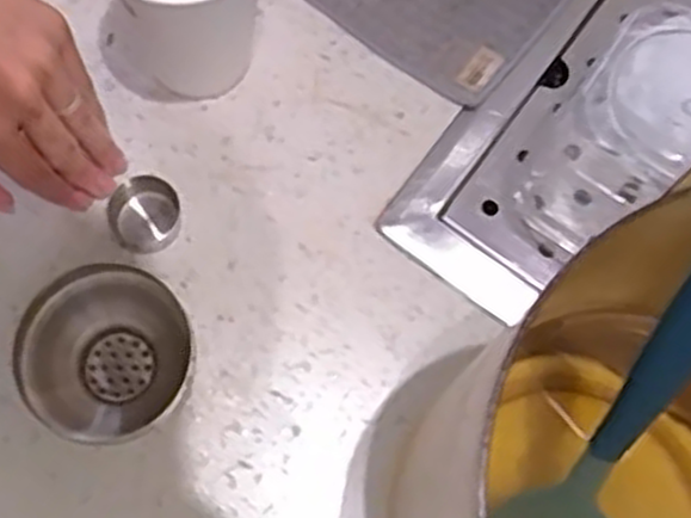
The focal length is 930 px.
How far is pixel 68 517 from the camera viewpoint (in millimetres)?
489

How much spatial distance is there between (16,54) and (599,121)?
0.275m

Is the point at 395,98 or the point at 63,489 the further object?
the point at 395,98

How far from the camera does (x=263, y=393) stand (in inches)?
20.18

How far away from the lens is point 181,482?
0.497 metres

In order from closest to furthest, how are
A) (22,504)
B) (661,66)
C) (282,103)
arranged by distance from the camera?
(661,66)
(22,504)
(282,103)

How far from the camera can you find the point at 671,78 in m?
0.438

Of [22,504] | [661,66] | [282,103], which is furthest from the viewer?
[282,103]

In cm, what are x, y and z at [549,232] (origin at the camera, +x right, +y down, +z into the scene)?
(11.6, -1.6, 54.3)

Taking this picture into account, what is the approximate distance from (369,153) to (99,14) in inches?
7.49

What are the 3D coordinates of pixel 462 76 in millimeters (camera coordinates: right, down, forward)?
(71, -111, 565)

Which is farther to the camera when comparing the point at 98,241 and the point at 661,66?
the point at 98,241

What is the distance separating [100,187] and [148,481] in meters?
0.163

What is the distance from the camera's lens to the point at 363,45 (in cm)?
56.8

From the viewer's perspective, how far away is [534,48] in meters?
0.572

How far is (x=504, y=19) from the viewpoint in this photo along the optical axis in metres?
0.575

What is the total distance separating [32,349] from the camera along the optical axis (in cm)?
44.7

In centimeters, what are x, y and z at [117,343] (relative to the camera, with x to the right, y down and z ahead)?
(-12.2, 4.4, 50.0)

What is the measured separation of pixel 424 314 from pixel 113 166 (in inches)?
7.73

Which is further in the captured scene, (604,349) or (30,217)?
(30,217)

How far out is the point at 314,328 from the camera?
52.4 centimetres

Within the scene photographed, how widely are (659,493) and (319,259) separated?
20.8 centimetres

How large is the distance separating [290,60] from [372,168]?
0.089 m
